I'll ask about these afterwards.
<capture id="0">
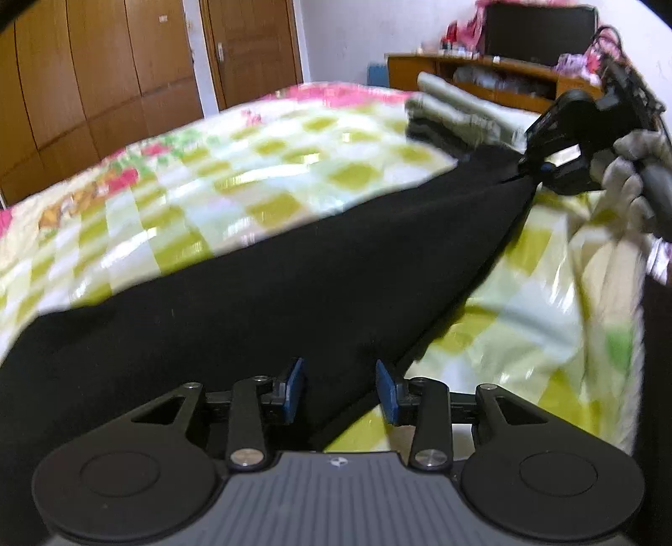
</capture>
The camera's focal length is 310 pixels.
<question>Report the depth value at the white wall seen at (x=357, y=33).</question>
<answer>182.4 cm</answer>
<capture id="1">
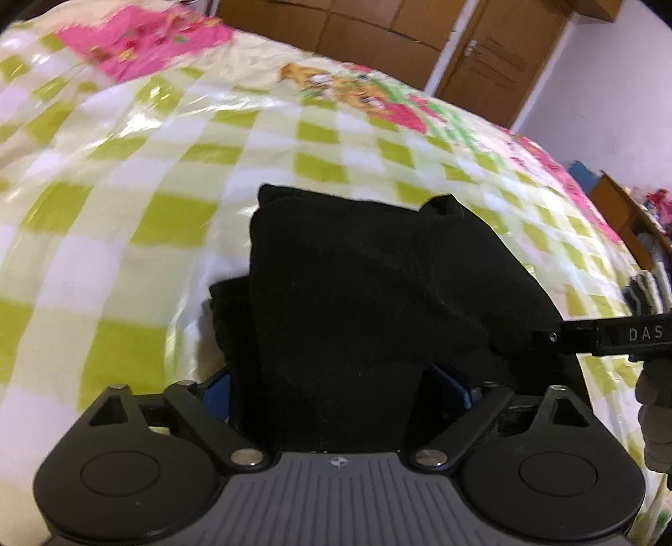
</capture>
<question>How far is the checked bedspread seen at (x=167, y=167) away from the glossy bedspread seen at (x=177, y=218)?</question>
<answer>7.4 cm</answer>
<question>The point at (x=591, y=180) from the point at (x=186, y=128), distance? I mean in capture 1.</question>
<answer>232.6 cm</answer>
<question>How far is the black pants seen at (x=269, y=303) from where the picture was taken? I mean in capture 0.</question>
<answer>17.8 cm</answer>
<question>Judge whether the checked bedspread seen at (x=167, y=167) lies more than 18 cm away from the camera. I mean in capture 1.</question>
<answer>yes</answer>
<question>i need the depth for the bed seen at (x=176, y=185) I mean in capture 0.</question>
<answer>42.2 cm</answer>
